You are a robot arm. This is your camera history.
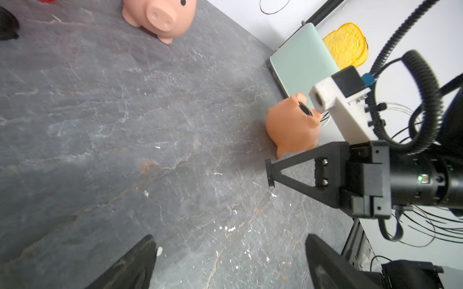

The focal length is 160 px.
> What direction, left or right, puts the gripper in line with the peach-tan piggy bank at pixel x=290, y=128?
Confirmed: right.
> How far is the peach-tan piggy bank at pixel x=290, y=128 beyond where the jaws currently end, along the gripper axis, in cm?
Approx. 24.3 centimetres.
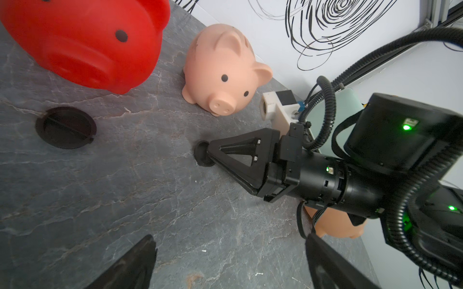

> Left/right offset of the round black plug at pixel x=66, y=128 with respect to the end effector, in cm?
About 13.5 centimetres left, I think.
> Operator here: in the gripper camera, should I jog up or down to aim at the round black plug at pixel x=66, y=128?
Up, as the camera sees it.
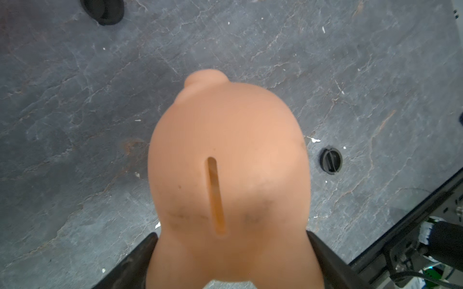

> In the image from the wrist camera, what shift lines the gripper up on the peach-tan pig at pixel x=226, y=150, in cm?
I'd say 0.2 centimetres left and 5.6 centimetres up.
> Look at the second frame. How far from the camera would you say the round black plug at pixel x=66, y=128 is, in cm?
Somewhere near 13.3 centimetres.
